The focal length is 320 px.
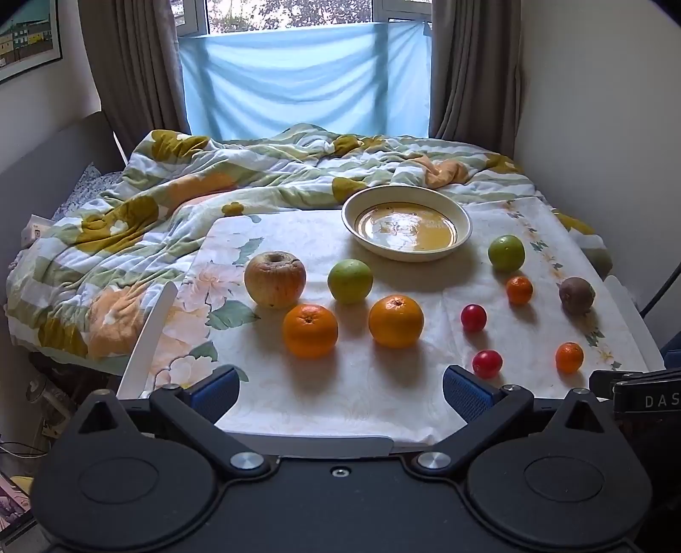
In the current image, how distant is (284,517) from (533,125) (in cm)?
157.1

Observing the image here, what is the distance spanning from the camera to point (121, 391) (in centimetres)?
25.2

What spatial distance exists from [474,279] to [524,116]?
1.287 m

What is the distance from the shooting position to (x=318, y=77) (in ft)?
4.289

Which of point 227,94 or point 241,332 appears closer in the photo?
point 241,332

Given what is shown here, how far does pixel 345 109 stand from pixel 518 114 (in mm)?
875

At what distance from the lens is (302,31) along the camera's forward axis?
1.118 m

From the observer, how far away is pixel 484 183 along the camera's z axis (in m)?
0.975

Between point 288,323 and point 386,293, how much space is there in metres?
0.136

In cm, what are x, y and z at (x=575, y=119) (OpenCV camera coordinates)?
(86.3, -65.4, 78.5)

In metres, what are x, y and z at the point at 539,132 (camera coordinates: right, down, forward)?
(0.866, -0.715, 1.040)

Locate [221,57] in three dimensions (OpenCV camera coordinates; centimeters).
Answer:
(-59.8, -120.9, 117.2)

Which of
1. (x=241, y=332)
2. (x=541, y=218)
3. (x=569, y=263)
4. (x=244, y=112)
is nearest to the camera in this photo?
(x=241, y=332)

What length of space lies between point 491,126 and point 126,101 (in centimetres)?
185.5

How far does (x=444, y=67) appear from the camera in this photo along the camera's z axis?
44.90 inches

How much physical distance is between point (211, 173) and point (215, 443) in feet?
3.409

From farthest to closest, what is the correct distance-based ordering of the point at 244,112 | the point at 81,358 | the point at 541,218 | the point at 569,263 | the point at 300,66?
1. the point at 244,112
2. the point at 300,66
3. the point at 81,358
4. the point at 541,218
5. the point at 569,263

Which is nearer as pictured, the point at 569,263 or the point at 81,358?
the point at 569,263

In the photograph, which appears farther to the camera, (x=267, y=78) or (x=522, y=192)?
(x=267, y=78)

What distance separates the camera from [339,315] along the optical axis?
36.5 centimetres

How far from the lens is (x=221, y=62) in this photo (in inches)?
46.94

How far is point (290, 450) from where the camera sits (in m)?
0.221

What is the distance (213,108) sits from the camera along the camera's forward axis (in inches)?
54.04
